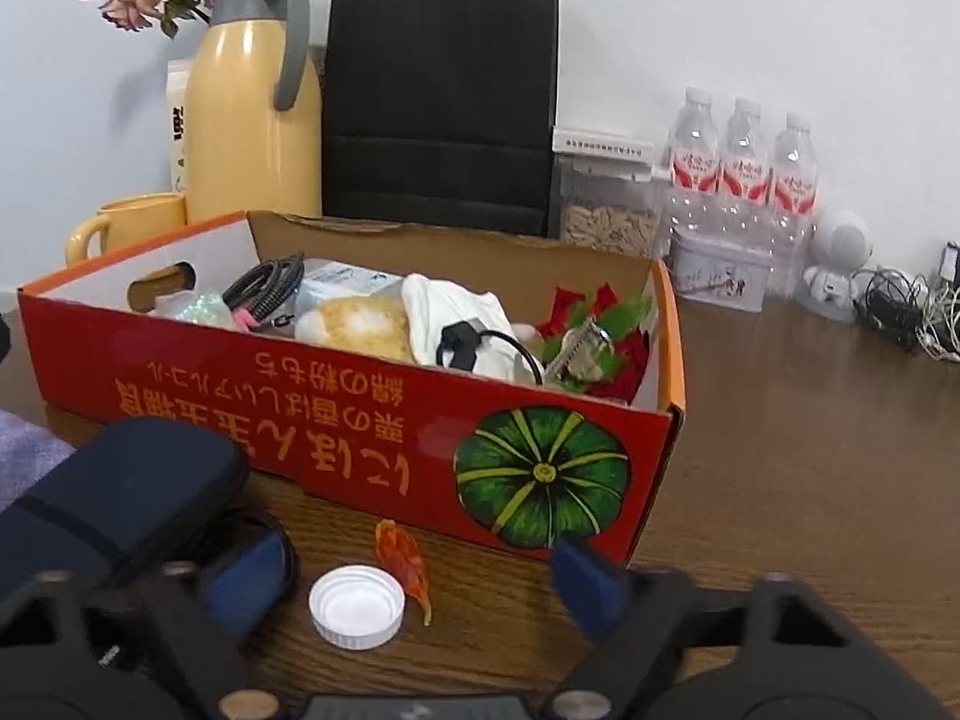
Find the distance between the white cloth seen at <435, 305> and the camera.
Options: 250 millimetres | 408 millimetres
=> 250 millimetres
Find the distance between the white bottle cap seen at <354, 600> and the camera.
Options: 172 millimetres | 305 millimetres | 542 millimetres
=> 172 millimetres
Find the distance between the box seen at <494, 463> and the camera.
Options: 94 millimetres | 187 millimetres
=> 187 millimetres
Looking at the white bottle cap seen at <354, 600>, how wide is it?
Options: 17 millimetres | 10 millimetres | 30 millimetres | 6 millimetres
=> 30 millimetres
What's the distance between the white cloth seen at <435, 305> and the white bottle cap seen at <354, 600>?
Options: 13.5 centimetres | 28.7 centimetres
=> 13.5 centimetres
